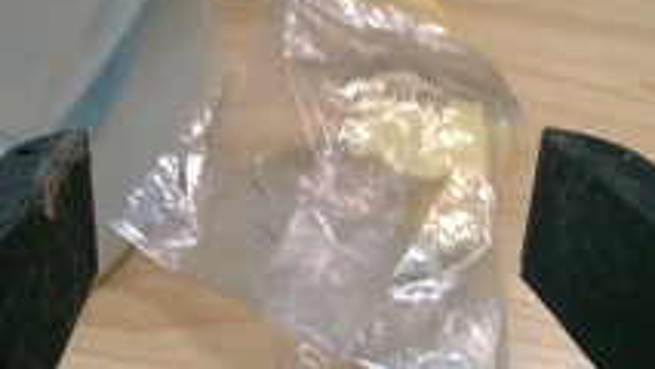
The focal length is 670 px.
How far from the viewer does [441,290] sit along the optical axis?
209mm

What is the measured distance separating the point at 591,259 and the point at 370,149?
14.3 centimetres

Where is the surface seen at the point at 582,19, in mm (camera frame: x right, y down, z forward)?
(119, -78, 323)

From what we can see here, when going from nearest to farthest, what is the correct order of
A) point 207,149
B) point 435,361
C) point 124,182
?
1. point 435,361
2. point 124,182
3. point 207,149

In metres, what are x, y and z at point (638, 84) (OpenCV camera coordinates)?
(0.130, -0.043, 0.295)

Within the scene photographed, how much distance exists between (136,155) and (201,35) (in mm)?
62

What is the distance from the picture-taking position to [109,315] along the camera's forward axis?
239mm

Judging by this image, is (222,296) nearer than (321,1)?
Yes

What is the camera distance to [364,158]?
23.1 centimetres

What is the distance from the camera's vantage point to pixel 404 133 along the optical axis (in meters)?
0.229

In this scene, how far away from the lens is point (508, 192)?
0.262 m

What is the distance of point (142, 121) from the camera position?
0.750 feet

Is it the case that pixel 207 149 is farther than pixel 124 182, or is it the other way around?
pixel 207 149

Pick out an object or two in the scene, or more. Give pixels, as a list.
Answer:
- crumpled clear plastic bag [385,244]

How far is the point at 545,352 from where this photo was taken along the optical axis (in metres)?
0.223

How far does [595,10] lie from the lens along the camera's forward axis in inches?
12.87

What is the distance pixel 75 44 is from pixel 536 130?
189 millimetres
